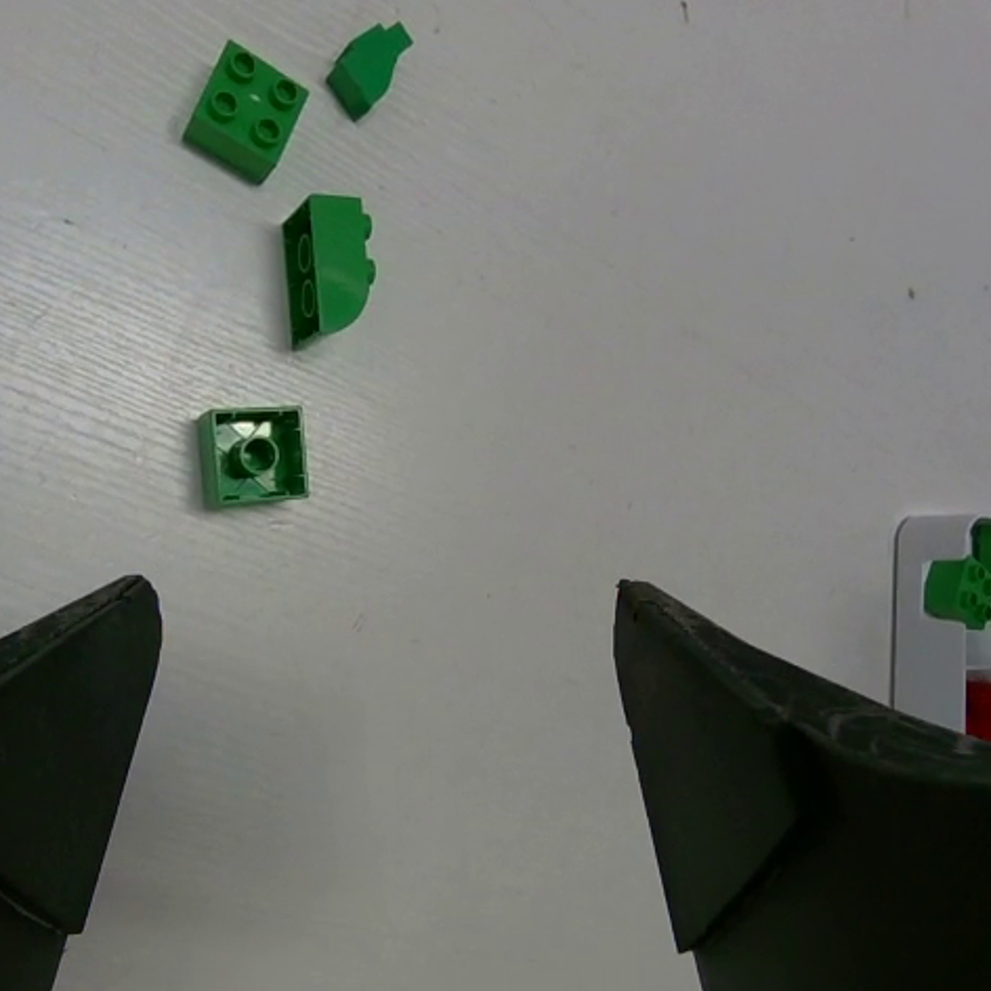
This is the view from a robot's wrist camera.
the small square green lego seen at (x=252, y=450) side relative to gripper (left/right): Left
